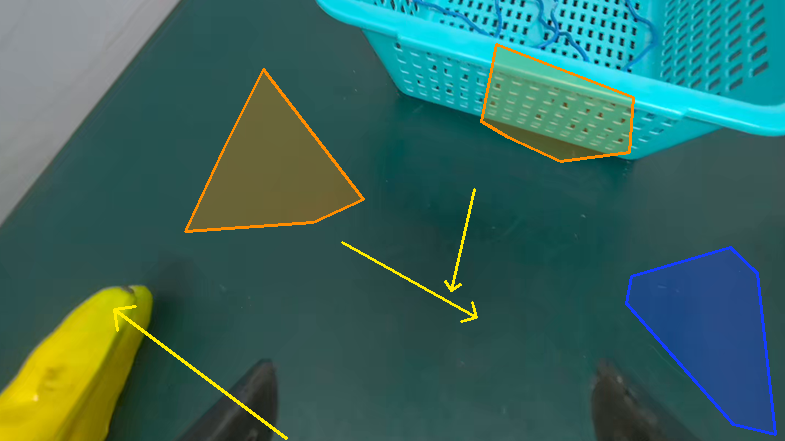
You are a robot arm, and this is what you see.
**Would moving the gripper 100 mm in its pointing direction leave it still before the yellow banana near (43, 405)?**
No

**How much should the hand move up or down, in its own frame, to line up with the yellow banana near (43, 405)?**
In the end effector's frame, the yellow banana near (43, 405)'s up/down displacement from the approach line is 69 mm down.

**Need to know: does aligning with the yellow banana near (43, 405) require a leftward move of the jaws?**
Yes

